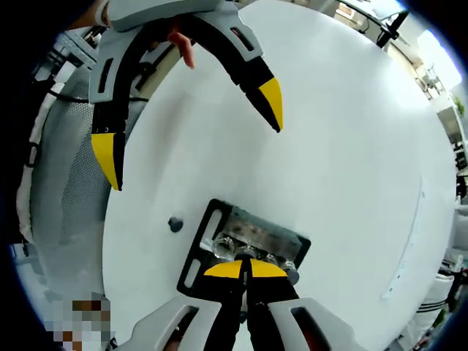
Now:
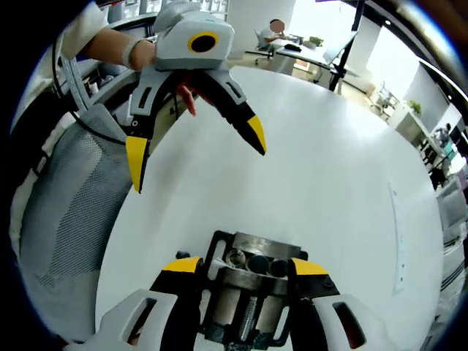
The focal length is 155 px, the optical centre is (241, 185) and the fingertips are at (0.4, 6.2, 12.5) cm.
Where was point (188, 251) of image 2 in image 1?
[183, 218]
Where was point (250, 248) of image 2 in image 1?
[242, 236]
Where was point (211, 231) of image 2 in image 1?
[208, 199]
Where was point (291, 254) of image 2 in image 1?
[287, 249]
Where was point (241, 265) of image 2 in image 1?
[229, 255]
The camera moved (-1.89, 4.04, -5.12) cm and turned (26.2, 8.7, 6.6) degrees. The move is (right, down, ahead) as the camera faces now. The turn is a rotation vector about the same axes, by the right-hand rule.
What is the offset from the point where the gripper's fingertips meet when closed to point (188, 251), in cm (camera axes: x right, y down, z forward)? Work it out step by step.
Match in image 1: (183, 218)
Lens distortion: significant, but it mostly cancels in the depth
Without the rotation = (183, 218) rotated by (-26.2, -8.7, -6.6) degrees = (144, 326)
Shift in y = 326 - 251 = 75 px
Pixels from centre = 326 - 185 = 141 px
Depth = (focal length * move down - pixels from centre * move ahead) / shift = (155 * 4.04 - 141 * (-5.12)) / 75 = (626.2 - (-721.92)) / 75 = 1348.12 / 75 = 18.0 cm
Right of the camera: about -6.8 cm
Down from the camera: about 8.6 cm
From the fingertips = (right, down, depth) - fingertips = (-6.8, 8.6, 18.0) - (0.4, 6.2, 12.5) = (-7.2, 2.4, 5.5) cm
Would closing now pinch that exact spot? no
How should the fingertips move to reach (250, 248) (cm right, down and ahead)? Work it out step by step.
Match in image 1: (242, 236)
Lens distortion: small
Without the rotation = (242, 236) rotated by (-26.2, -8.7, -6.6) degrees = (227, 339)
Shift in y = 339 - 248 = 91 px
Pixels from centre = 339 - 185 = 154 px
Depth = (focal length * move down - pixels from centre * move ahead) / shift = (155 * 4.04 - 154 * (-5.12)) / 91 = (626.2 - (-788.48)) / 91 = 1414.68 / 91 = 15.5 cm
Right of the camera: about 1.0 cm
Down from the camera: about 6.7 cm
From the fingertips = (right, down, depth) - fingertips = (1.0, 6.7, 15.5) - (0.4, 6.2, 12.5) = (0.6, 0.5, 3.0) cm
Would closing now pinch that exact spot? no
